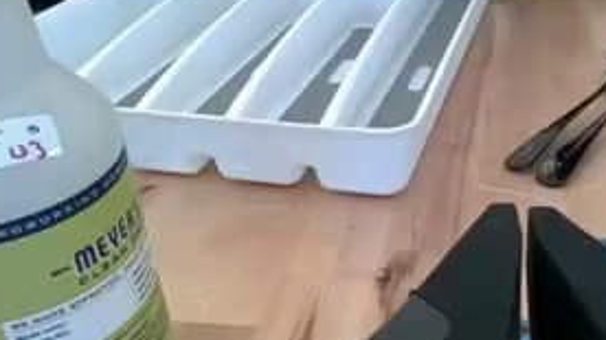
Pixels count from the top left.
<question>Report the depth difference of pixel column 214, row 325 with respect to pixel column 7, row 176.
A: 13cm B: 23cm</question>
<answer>A</answer>
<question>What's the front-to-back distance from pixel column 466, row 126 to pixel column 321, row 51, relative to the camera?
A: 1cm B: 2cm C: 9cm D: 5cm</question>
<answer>C</answer>
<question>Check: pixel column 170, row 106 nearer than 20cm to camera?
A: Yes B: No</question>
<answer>B</answer>
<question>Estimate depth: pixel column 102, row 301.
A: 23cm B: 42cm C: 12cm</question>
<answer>A</answer>
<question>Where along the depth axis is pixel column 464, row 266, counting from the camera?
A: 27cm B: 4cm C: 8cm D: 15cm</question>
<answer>C</answer>
